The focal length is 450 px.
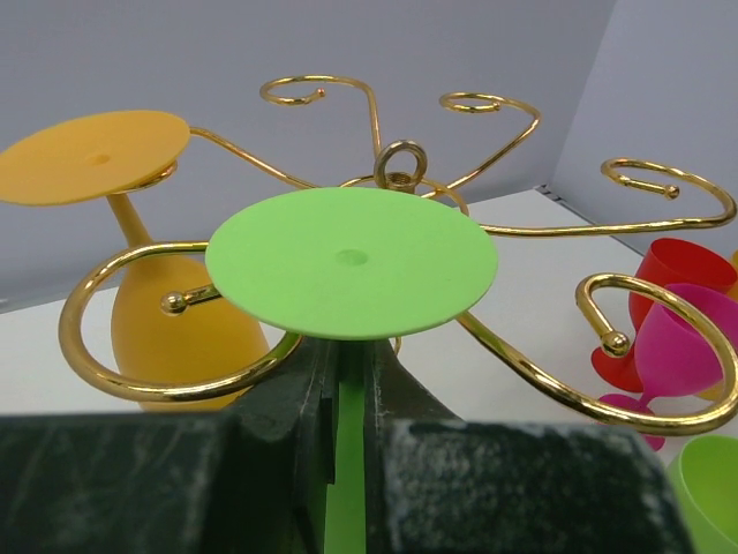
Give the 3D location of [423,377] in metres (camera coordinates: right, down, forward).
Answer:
(0.057, 0.111, 0.519)

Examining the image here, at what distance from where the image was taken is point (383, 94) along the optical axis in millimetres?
667

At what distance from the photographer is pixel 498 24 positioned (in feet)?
2.25

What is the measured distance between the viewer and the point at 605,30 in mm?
801

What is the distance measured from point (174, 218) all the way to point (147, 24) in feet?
0.80

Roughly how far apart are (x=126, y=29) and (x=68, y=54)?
6.3 cm

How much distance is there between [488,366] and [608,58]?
2.111 feet

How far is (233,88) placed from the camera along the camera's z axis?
1.840 feet

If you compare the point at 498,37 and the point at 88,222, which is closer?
the point at 88,222

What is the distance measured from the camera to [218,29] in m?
0.51

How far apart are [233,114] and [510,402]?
19.30 inches

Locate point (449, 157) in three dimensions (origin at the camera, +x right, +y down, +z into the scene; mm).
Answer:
(135, -223, 811)

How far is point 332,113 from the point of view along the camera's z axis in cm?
64.8

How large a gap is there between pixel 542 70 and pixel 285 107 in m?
0.47

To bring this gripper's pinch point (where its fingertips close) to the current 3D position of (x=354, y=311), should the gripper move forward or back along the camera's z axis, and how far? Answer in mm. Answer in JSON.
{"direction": "back", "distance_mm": 49}

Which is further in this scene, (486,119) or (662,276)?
(486,119)

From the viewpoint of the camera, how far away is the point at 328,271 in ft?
0.37

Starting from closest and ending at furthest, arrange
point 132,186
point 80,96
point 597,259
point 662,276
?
1. point 132,186
2. point 662,276
3. point 80,96
4. point 597,259

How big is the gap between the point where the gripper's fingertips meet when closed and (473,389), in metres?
0.40

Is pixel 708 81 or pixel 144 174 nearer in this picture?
pixel 144 174

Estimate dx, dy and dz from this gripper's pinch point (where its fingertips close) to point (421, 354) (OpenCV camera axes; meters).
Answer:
(0.062, 0.072, 0.397)

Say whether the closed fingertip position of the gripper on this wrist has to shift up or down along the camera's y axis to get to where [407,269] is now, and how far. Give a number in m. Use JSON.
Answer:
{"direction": "up", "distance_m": 0.019}

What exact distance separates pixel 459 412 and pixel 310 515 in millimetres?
447

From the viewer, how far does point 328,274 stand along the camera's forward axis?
11.1 centimetres

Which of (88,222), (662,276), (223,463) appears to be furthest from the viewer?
(88,222)

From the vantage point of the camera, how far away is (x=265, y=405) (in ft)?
0.26

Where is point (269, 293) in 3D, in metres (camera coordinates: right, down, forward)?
(-0.024, 0.003, 0.103)
